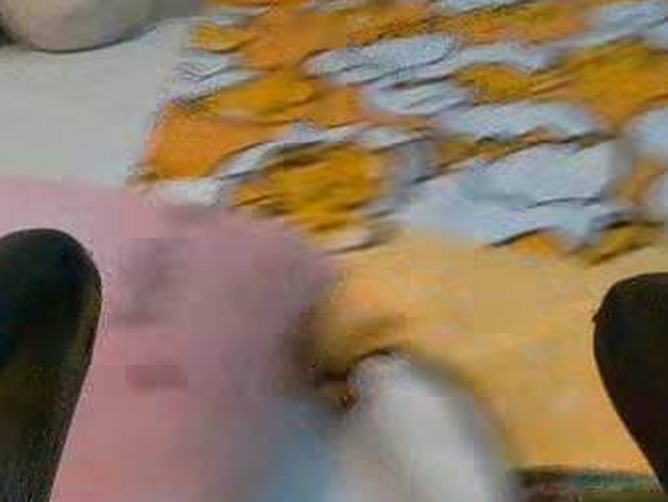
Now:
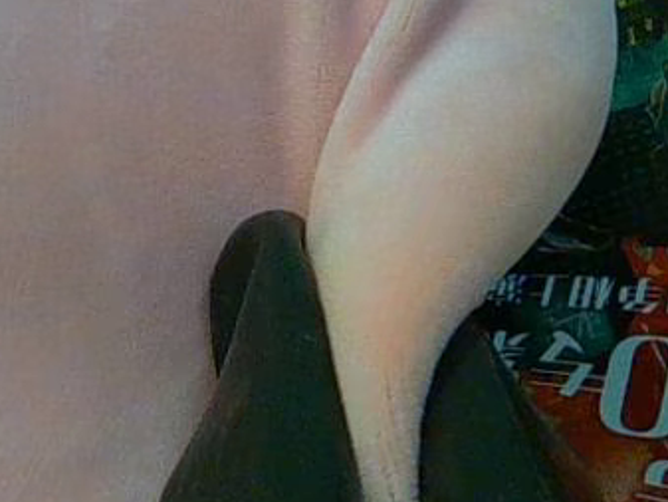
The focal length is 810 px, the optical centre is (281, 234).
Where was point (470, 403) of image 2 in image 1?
on the gripper
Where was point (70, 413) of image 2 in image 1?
out of view
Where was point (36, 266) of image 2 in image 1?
out of view
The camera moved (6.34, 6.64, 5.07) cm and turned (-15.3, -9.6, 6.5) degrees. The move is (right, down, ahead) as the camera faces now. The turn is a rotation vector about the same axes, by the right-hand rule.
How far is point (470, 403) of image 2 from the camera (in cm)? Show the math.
In image 1: it moves with the camera, so can't triangulate
Estimated depth ≈ 6.5 cm
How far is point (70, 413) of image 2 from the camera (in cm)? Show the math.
In image 1: out of view, so can't triangulate
Estimated depth ≈ 9.0 cm
